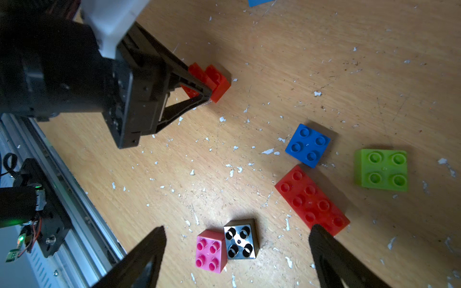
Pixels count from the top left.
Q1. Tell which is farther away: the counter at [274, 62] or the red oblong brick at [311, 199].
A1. the counter

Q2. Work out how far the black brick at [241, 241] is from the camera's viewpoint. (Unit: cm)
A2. 16.9 centimetres

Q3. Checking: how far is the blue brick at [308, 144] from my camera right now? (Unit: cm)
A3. 15.9 centimetres

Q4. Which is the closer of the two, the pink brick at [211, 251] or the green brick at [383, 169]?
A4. the green brick

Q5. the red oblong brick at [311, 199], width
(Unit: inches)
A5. 1.2 inches

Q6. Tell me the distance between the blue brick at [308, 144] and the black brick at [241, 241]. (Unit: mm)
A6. 116 millimetres

